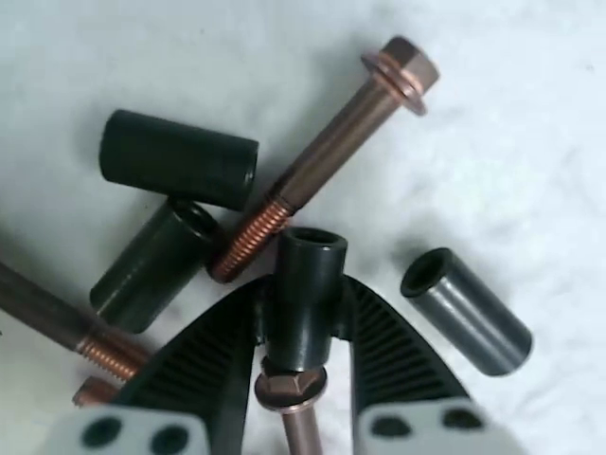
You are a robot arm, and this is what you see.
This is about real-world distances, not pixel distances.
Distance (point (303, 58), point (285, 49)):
0.004 m.
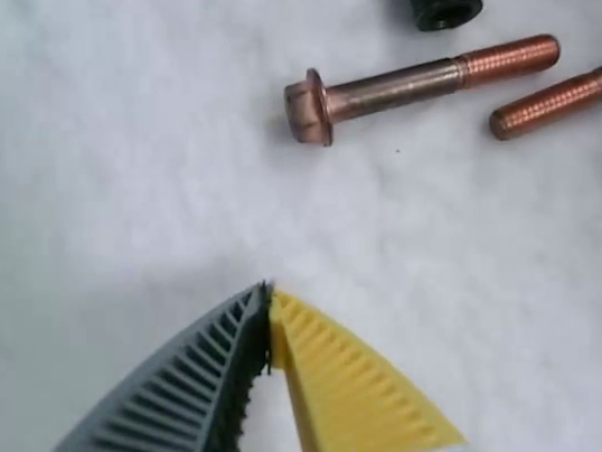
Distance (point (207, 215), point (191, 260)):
0.013 m.
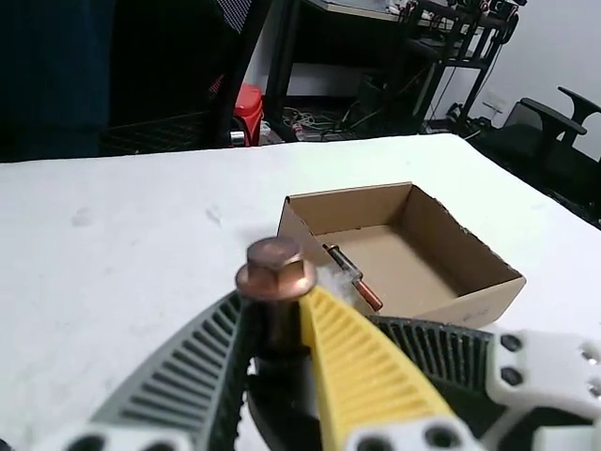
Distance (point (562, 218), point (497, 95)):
2.210 m.
